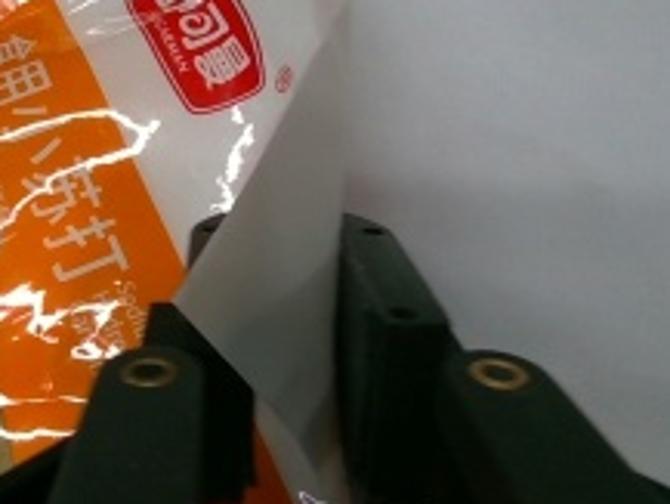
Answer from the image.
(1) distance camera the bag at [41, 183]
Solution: Measured from the camera, the bag at [41, 183] is 120 millimeters away.
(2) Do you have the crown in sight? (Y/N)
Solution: N
